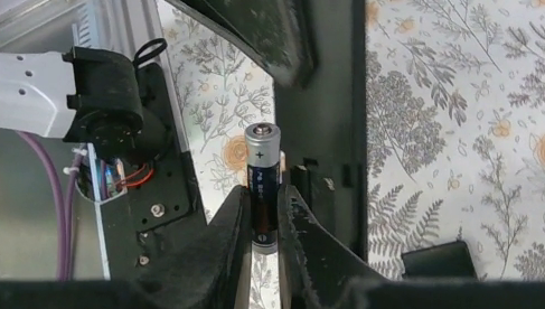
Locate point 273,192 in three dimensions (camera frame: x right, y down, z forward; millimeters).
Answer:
(0, 11, 140)

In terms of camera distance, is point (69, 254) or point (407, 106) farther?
point (69, 254)

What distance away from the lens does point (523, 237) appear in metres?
0.411

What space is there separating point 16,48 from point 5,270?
1.045 ft

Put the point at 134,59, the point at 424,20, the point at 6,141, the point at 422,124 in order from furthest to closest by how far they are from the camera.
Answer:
the point at 6,141
the point at 134,59
the point at 424,20
the point at 422,124

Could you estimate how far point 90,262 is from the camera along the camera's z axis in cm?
53.6

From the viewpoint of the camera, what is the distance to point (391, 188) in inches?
18.04

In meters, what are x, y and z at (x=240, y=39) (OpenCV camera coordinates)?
(-0.012, -0.042, 0.176)

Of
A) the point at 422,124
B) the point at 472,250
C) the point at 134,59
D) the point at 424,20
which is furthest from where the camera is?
the point at 134,59

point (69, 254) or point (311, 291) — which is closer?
point (311, 291)

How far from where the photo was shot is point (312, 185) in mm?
182

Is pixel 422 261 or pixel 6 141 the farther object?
pixel 6 141

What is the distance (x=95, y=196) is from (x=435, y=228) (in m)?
0.373

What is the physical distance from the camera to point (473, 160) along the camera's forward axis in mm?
442

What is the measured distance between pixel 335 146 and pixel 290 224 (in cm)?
6.5

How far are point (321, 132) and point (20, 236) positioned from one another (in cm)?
52.6

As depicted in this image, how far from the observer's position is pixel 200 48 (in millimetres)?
580

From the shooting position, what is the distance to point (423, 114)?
0.469 meters

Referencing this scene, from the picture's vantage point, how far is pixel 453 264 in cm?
41.7

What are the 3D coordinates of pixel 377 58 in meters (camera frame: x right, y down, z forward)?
(0.109, -0.100, 0.502)

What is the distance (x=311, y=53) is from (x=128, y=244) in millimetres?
416

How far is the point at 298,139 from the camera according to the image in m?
0.181

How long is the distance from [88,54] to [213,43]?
0.175 m
